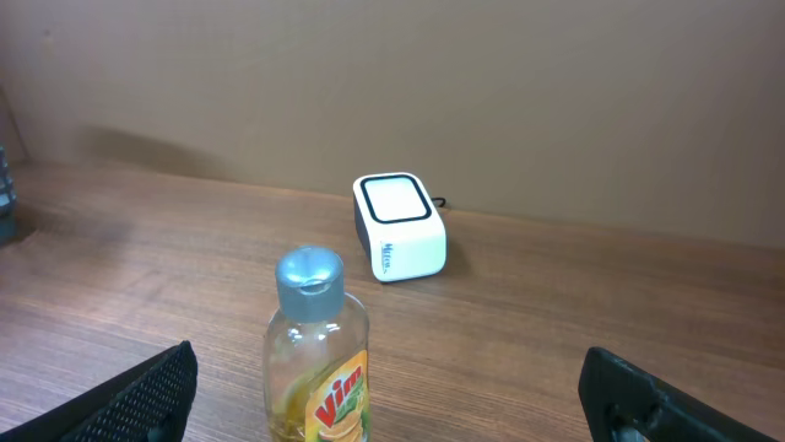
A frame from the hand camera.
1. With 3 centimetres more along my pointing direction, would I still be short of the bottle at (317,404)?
Yes.
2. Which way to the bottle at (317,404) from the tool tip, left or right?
Should be left.
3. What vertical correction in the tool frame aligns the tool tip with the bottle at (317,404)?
Around 9.1 centimetres down, I think.
